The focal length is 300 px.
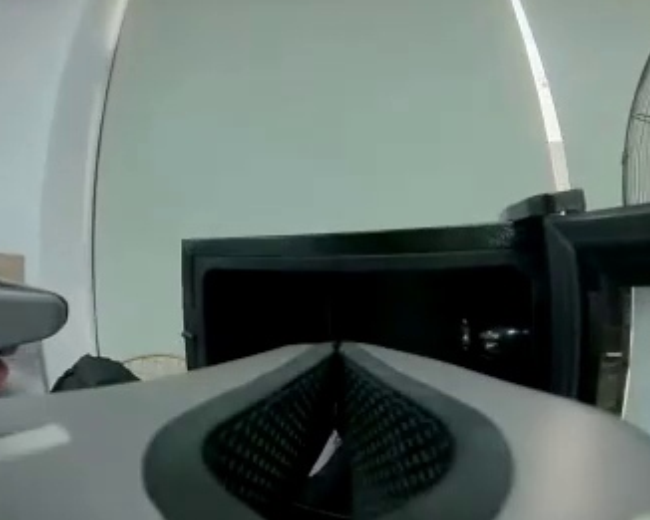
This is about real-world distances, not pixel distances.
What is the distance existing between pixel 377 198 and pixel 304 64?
21.54 inches

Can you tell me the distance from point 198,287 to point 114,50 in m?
1.393

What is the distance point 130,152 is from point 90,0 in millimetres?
752

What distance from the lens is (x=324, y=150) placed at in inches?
36.81

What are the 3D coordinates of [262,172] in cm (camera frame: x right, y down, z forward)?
(-21.1, -28.6, 96.0)

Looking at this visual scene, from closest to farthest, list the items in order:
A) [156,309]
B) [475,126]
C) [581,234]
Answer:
[581,234], [475,126], [156,309]

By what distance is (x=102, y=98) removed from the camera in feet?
3.278

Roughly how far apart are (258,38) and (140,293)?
104.5 cm

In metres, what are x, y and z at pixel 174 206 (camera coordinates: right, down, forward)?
(-0.533, -0.175, 0.996)

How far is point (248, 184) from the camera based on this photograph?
0.967 metres

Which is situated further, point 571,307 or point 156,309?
point 156,309

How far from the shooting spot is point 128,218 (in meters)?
1.015

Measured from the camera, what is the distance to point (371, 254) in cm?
24.7

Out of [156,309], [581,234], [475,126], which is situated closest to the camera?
[581,234]

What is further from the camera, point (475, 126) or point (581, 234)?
point (475, 126)

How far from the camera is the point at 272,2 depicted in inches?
35.69

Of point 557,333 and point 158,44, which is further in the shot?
point 158,44

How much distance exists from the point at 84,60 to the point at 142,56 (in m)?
0.253

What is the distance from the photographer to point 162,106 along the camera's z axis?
3.199ft

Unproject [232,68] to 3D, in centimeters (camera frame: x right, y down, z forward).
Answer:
(-35.2, -68.8, 94.1)

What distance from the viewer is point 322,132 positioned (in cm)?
93.1

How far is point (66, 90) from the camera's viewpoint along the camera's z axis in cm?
85.5

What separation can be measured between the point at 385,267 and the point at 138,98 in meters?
1.254
